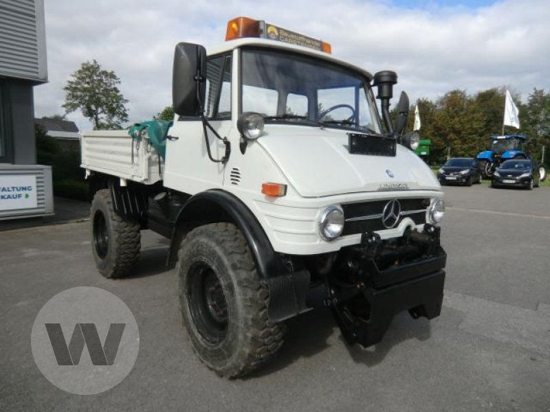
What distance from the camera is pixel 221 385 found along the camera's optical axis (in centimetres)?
268

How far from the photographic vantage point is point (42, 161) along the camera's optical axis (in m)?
14.2

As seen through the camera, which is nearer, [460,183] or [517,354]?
[517,354]

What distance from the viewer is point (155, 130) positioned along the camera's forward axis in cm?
394

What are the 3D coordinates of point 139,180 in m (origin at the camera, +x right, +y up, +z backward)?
(-1.38, 0.26, -4.00)

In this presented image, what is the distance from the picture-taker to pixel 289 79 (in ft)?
10.6

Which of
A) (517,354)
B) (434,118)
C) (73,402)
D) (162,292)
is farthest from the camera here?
(434,118)

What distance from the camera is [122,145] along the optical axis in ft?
14.9

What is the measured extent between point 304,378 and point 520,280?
3.78 metres

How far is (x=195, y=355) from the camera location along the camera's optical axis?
9.92 ft

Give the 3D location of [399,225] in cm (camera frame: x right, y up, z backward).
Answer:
(94, -15, -295)

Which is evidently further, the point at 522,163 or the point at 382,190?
the point at 522,163

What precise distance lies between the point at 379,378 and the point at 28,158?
8.82 metres

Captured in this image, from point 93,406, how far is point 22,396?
50 cm

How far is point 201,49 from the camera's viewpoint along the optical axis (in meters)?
2.72

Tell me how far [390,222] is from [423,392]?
1.19 metres

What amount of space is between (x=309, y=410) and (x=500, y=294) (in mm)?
3247

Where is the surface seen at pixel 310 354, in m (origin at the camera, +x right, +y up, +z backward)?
(0.29, -1.21, -3.16)

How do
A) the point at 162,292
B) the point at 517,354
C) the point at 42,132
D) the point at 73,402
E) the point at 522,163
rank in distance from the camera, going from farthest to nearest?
the point at 522,163 → the point at 42,132 → the point at 162,292 → the point at 517,354 → the point at 73,402

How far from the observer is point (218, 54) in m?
3.19

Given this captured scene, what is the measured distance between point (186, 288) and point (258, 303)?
0.85 metres

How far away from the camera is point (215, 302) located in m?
3.00
